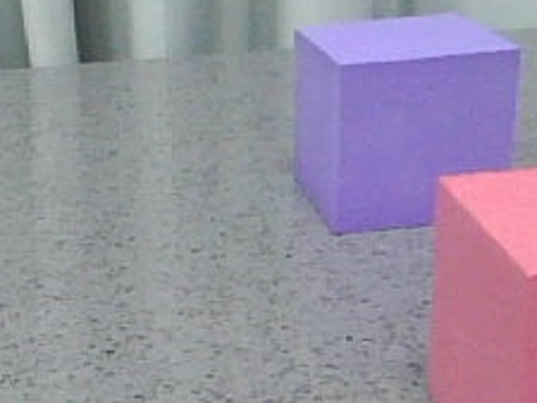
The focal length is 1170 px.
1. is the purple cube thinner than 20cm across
Yes
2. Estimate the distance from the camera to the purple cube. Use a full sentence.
The camera's distance to the purple cube comes out to 38.4cm.
